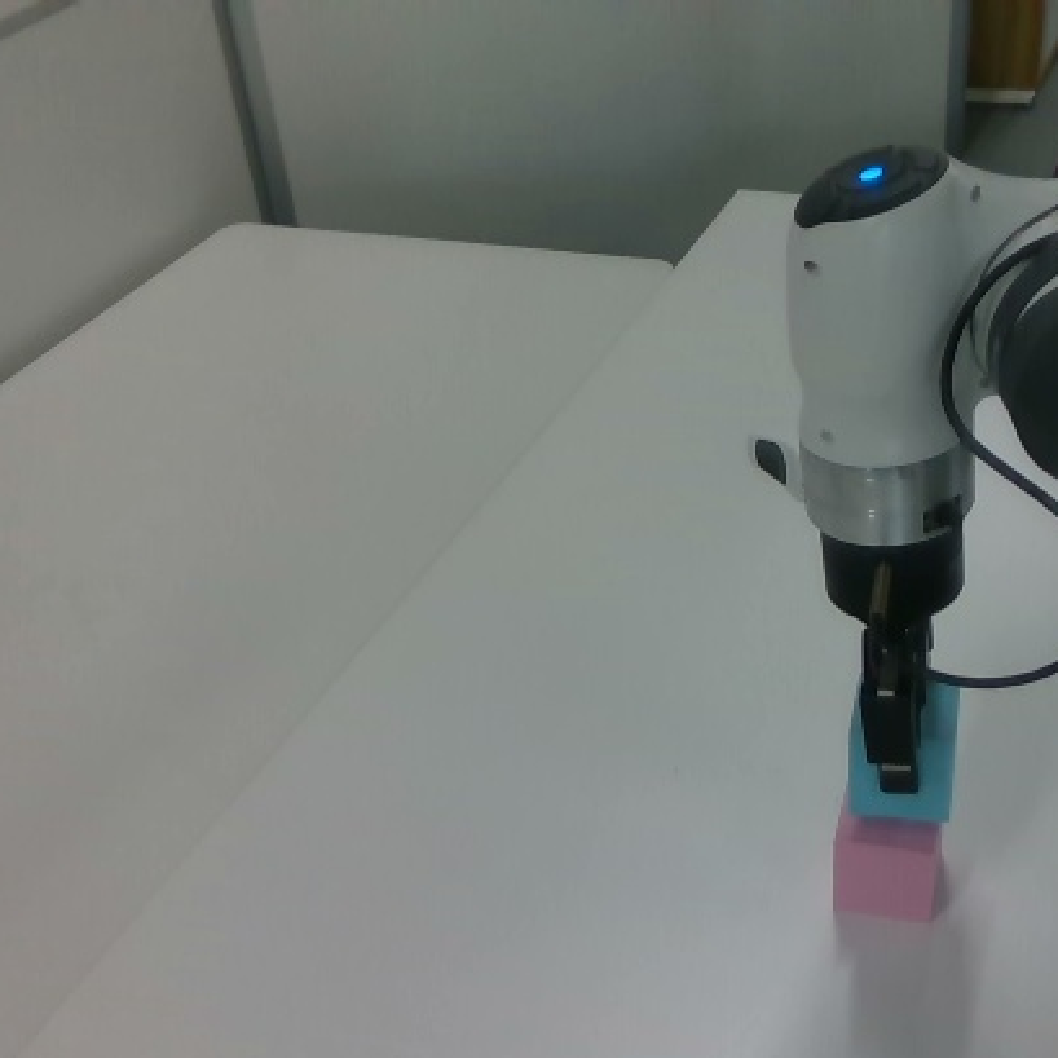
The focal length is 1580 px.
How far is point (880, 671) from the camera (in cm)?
83.0
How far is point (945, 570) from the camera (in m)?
0.812
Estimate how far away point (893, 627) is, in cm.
82.4
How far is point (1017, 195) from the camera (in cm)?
72.1
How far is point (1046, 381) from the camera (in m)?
0.665
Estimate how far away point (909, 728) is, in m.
0.828
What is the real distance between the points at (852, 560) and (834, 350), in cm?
12.5
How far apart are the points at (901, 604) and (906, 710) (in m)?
0.055
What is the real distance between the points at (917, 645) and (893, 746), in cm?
5.6
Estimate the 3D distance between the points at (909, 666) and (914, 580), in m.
0.053
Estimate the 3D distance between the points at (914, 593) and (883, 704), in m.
0.060
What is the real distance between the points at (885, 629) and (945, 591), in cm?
3.7
